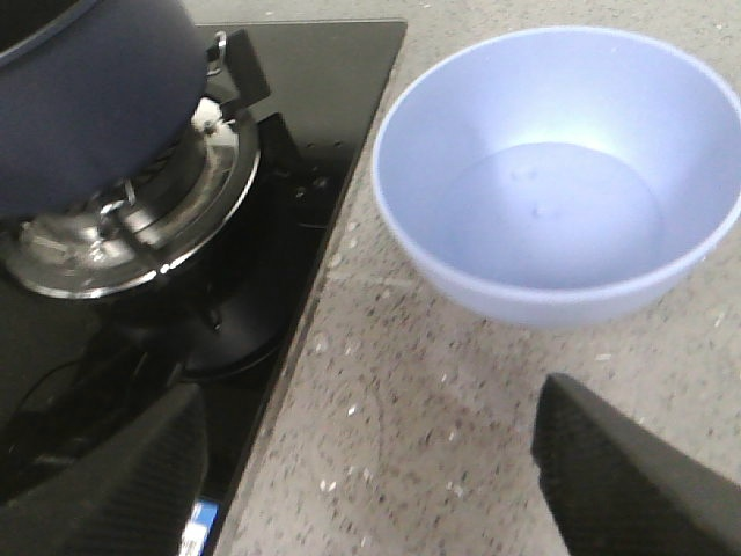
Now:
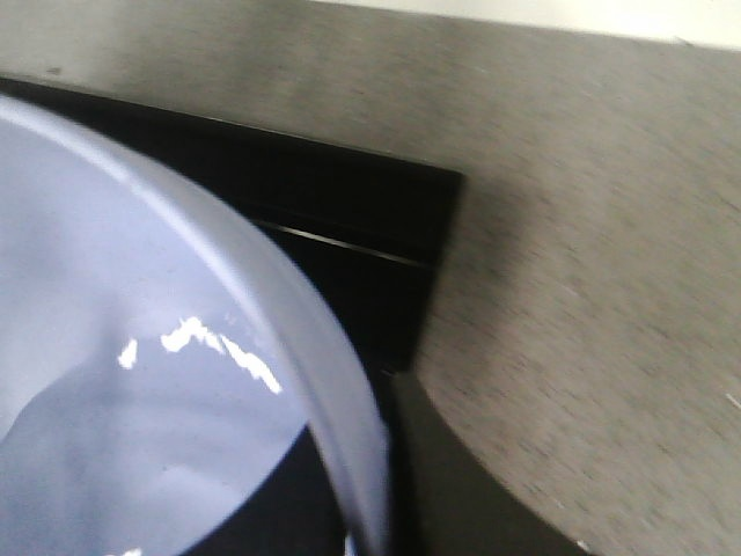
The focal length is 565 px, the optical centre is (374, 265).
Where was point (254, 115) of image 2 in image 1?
[223, 21]
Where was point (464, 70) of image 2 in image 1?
out of view
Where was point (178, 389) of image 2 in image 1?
out of view
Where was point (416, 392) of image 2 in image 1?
on the gripper
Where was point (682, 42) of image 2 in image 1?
out of view
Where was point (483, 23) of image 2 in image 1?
out of view
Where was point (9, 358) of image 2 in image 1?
out of view
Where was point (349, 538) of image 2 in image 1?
on the gripper
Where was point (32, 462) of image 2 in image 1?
out of view
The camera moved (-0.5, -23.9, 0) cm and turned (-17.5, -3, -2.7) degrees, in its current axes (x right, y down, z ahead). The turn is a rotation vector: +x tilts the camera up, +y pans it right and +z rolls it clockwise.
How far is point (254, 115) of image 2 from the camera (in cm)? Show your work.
Same point in image 1: (223, 21)
Lens distortion: small
With the camera's turn undone = (223, 21) rotated by (17.5, 3, 2.7) degrees = (244, -226)
Shift in y = -226 - 115 = -341 px
Pixels from centre = -226 - 265 = -491 px
Depth = (focal length * move down - pixels from centre * move ahead) / shift = (565 * (-23.9) - (-491) * 0) / (-341) = (-13503.5 - 0) / (-341) = -13503.5 / (-341) = 39.6 cm
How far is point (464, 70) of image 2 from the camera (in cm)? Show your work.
Same point in image 1: out of view, so can't triangulate
Estimated depth ≈ 37.1 cm
